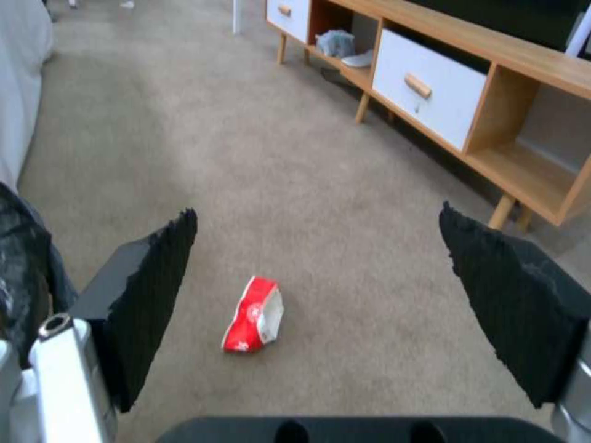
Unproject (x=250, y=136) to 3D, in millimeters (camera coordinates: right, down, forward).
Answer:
(-192, -262, 1249)

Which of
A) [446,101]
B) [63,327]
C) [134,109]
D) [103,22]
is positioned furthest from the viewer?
[103,22]

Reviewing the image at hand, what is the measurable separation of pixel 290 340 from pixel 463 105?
783 mm

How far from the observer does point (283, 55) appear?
1.915 metres

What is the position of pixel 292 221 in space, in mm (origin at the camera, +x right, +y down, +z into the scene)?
(-11, 1, 924)

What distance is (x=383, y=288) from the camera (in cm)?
78.7

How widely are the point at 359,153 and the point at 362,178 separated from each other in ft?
0.489

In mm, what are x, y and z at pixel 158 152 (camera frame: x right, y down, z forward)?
(-507, -188, 1100)

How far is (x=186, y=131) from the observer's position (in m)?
1.225

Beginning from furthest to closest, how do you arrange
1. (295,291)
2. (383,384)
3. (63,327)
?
(295,291)
(383,384)
(63,327)

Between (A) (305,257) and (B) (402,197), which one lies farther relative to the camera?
(B) (402,197)

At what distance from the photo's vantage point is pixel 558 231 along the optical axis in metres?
1.033

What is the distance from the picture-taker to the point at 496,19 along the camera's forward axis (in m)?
1.135

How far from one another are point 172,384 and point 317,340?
30.3 cm

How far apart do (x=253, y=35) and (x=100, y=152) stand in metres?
1.571

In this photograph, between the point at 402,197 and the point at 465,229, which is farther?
the point at 402,197

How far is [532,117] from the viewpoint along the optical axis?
40.90 inches

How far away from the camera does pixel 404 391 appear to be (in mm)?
611

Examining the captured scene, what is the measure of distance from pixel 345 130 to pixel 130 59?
1.277m

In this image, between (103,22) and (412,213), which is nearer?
(412,213)

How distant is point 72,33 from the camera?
188.7 centimetres

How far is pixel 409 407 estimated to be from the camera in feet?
1.937

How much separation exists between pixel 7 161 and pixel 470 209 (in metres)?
1.452
